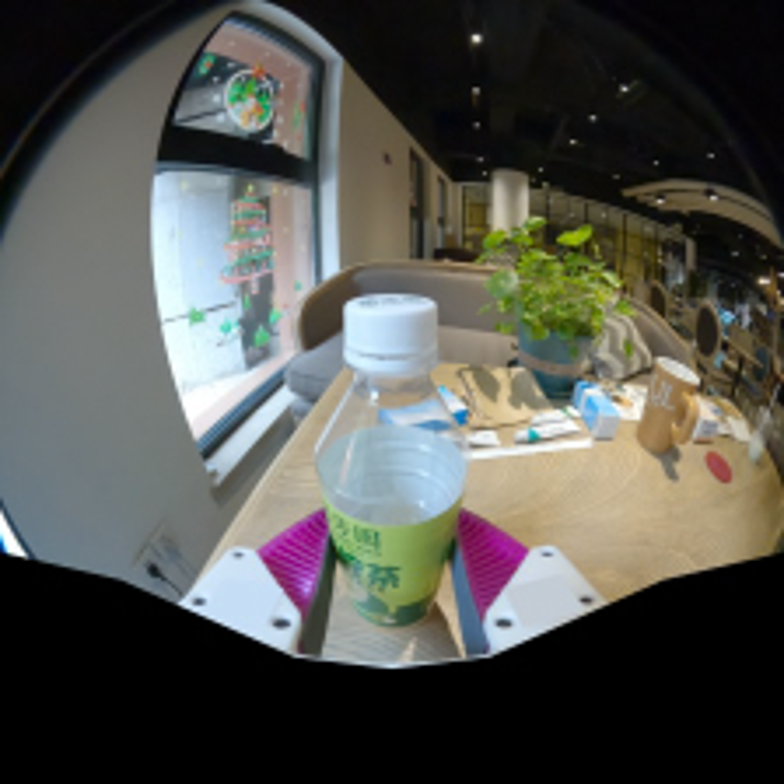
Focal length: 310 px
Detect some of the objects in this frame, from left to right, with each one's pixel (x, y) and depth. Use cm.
wall power outlet: [162, 547]; 53.9 cm
blue white box: [456, 407]; 39.4 cm
beige sofa: [467, 334]; 138.4 cm
brown paper bag: [498, 397]; 43.6 cm
green potted plant: [558, 302]; 40.6 cm
blue white box: [600, 414]; 35.9 cm
striped cushion: [607, 358]; 106.0 cm

